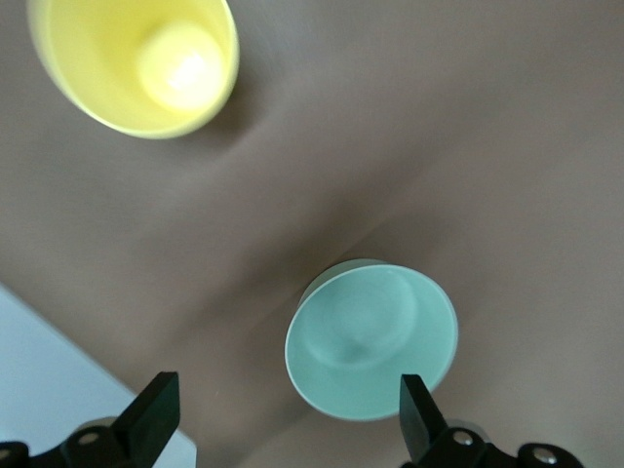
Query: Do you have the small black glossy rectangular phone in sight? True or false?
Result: False
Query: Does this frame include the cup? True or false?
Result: True
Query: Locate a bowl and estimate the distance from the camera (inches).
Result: 370,336, 11.6 in
